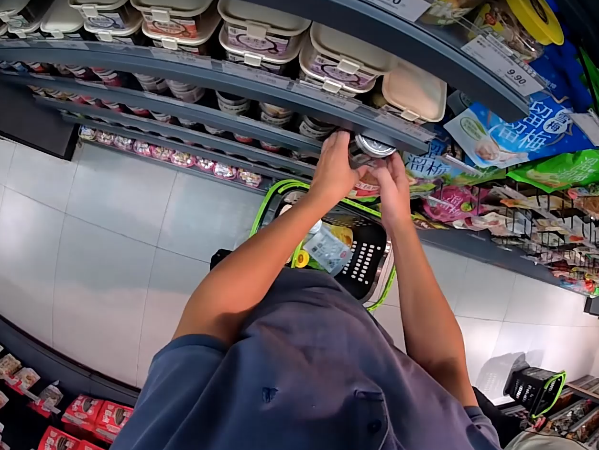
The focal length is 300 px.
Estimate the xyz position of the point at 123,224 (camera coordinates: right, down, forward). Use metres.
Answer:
(-0.860, 0.002, 1.249)

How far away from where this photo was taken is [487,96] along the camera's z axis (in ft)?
0.80

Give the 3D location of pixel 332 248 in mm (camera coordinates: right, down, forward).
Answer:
(156, 111, 1384)

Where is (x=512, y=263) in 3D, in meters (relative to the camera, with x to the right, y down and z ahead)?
(1.471, 0.280, 1.640)

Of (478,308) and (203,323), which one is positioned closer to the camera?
(203,323)

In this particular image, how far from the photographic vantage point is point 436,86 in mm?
392

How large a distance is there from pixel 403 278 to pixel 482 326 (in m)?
1.78

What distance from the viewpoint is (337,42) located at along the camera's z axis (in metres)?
0.29

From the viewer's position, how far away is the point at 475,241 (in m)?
1.50

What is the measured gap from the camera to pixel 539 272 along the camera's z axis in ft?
5.74

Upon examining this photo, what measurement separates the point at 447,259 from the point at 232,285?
1586mm

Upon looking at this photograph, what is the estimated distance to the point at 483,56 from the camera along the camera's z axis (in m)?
0.21

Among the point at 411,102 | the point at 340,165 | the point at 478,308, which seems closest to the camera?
the point at 411,102

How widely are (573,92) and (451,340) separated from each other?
0.42 metres

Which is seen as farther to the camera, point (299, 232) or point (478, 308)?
point (478, 308)

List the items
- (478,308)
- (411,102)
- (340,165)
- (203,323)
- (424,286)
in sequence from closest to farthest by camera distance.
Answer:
(203,323) → (411,102) → (424,286) → (340,165) → (478,308)

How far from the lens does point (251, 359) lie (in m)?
0.26

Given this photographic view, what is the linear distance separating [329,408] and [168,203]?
132.5 centimetres

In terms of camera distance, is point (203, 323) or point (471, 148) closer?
point (203, 323)

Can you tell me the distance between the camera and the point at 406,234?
45.9cm

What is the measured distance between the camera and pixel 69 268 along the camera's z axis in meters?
1.17

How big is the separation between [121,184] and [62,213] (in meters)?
0.38

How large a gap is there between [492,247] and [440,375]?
1557 millimetres
